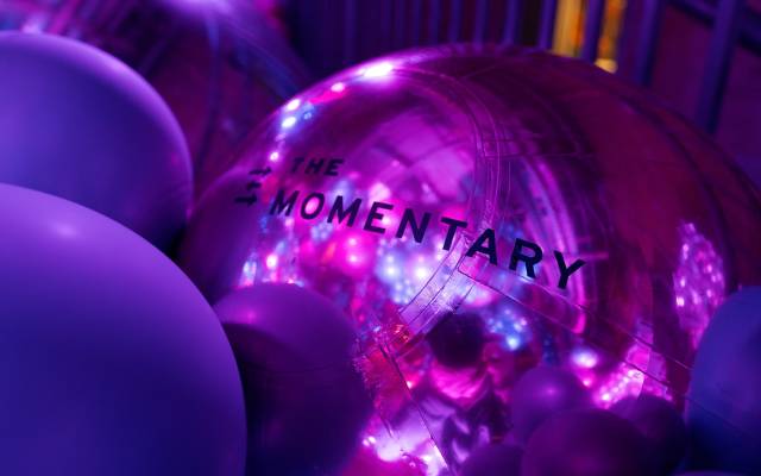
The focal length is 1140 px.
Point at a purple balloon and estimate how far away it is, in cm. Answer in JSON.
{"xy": [545, 398], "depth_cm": 180.7}
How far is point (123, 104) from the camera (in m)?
2.383
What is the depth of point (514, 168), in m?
1.920
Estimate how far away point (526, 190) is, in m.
1.899
